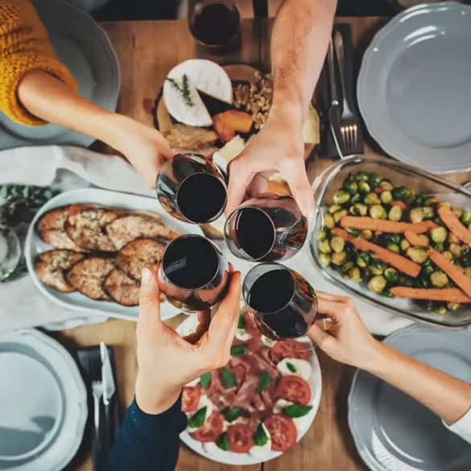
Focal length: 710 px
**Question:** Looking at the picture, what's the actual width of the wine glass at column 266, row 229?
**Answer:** Approx. 4 inches.

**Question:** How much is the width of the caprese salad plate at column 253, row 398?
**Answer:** Approx. 10 inches.

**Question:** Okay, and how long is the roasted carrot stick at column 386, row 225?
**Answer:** Approx. 6 inches.

